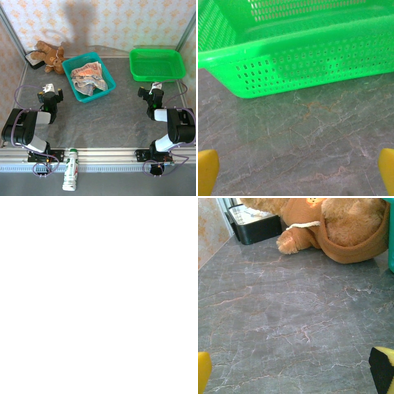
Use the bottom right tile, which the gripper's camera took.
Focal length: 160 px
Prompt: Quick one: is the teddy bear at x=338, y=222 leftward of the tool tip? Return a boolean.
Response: false

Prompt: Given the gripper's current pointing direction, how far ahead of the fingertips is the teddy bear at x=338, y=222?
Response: Approx. 17.8 cm.

